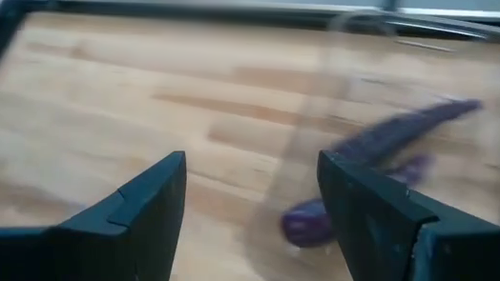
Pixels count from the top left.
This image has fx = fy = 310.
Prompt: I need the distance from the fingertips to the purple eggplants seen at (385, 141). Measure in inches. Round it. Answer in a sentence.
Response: The straight-line distance between the gripper tips and the purple eggplants seen at (385, 141) is 10 inches.

